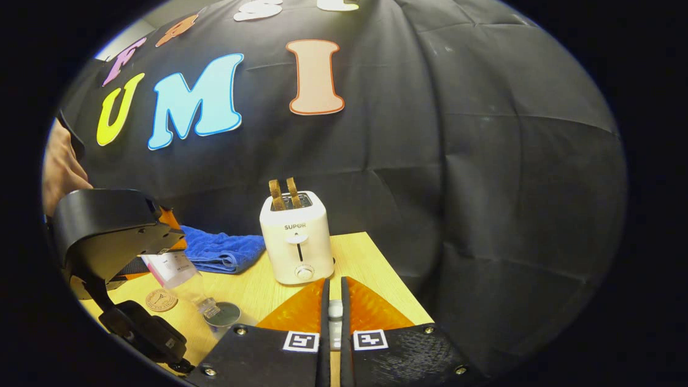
By my estimate, the surface at (188, 87) is 37.2 centimetres from the camera.
The surface at (469, 239) sits 41.0 centimetres from the camera.
The camera sees the surface at (428, 110) at a depth of 48.5 centimetres.
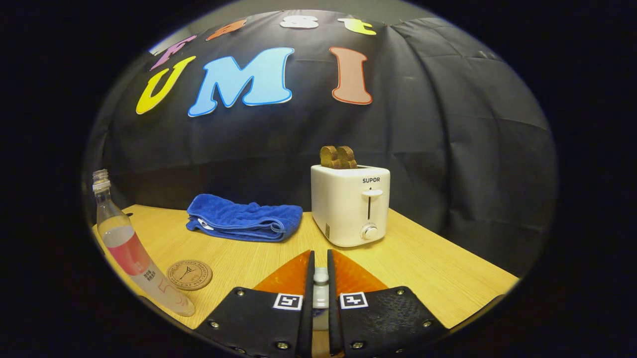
By my estimate, the surface at (200, 192) is 42.5 centimetres from the camera.
The surface at (227, 234) sits 31.6 centimetres from the camera.
The camera sees the surface at (404, 274) at a depth of 18.6 centimetres.
